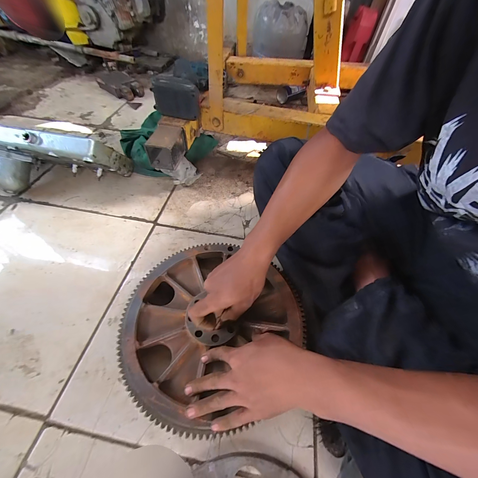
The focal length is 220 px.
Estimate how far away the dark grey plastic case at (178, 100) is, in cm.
55.4
